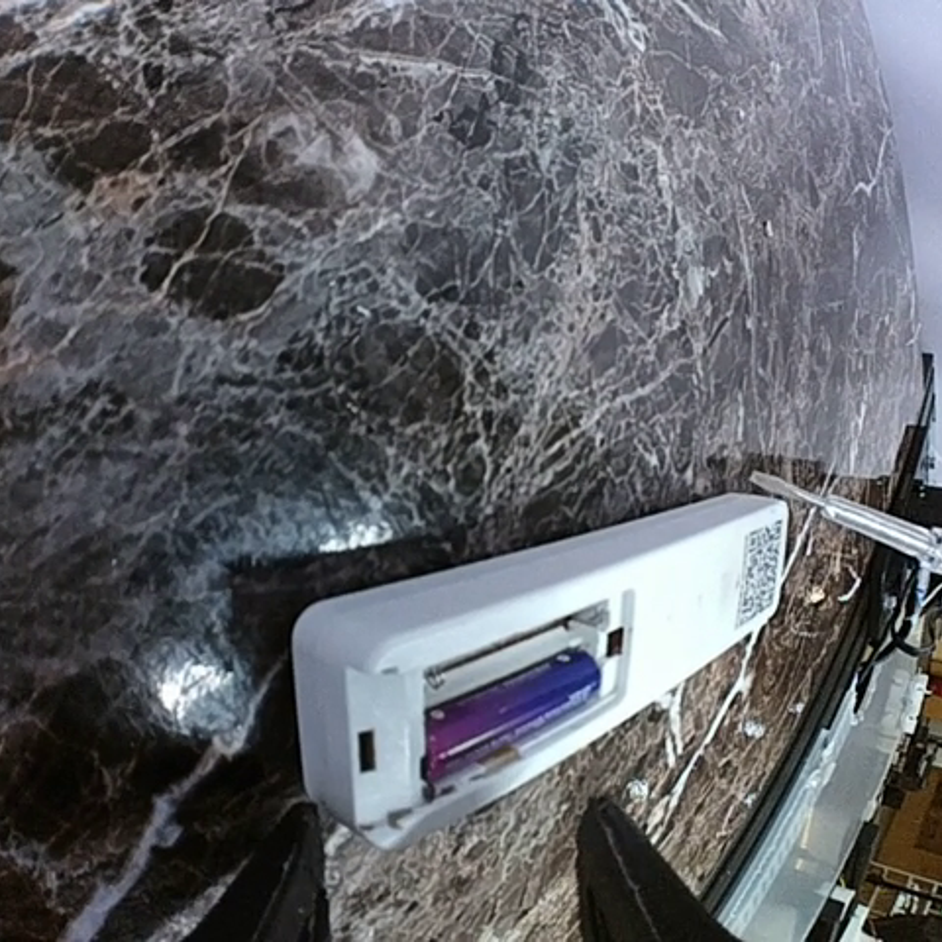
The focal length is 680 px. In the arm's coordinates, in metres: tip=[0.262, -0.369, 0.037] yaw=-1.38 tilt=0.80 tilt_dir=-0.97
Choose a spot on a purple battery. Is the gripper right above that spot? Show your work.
Purple battery: pixel (491, 717)
Spot straight below the gripper: (444, 824)
Error right in the image ≈ 0.010 m
Error up in the image ≈ 0.015 m
Image right, in the arm's axes = (cos(yaw), sin(yaw)) = (cos(-1.38), sin(-1.38)) = (0.190, -0.982)
Image up, in the arm's axes = (-sin(yaw), cos(yaw)) = (0.982, 0.190)
Move = error right × image right + error up × image up = 0.010 × (0.190, -0.982) + 0.015 × (0.982, 0.190) = (0.017, -0.007) m
Target = tip + move = (0.262, -0.369) + (0.017, -0.007) = (0.279, -0.376) m
Distance to move = √(0.017² + (-0.007)²) = 0.018 m
Lined up (within 0.02 m)? 0.018 < 0.02, so yes
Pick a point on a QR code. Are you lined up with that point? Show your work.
QR code: pixel (762, 544)
Spot straight below the gripper: (444, 824)
Error right in the image ≈ 0.111 m
Error up in the image ≈ 0.024 m
Image right, in the arm's axes = (cos(yaw), sin(yaw)) = (cos(-1.38), sin(-1.38)) = (0.190, -0.982)
Image up, in the arm's axes = (-sin(yaw), cos(yaw)) = (0.982, 0.190)
Move = error right × image right + error up × image up = 0.111 × (0.190, -0.982) + 0.024 × (0.982, 0.190) = (0.045, -0.104) m
Target = tip + move = (0.262, -0.369) + (0.045, -0.104) = (0.307, -0.473) m
Distance to move = √(0.045² + (-0.104)²) = 0.113 m
Lined up (within 0.02 m)? 0.113 ≥ 0.02, so no
